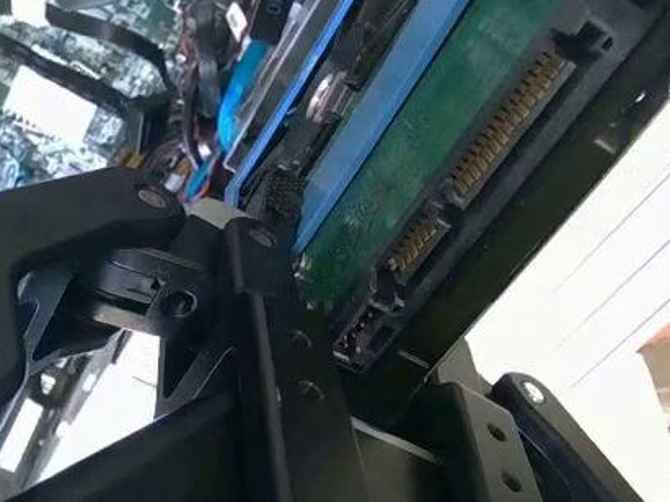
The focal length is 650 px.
Checking: how far is the point at 380,193 from my camera right now (cm)?
About 11.6 cm.

Quick one: depth of the point at 413,326 (cm)?
That's 10.6 cm.

The point at 511,497 vs the point at 30,165: is the first one nearer the camera?
yes

Could you estimate how far the point at 227,439 is from the camera (cm)?
Roughly 7.7 cm.

